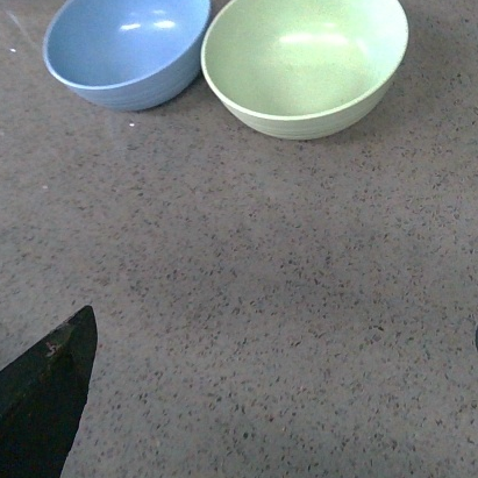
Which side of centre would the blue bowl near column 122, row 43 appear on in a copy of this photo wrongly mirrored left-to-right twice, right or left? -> left
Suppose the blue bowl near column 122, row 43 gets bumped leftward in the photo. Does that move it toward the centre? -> no
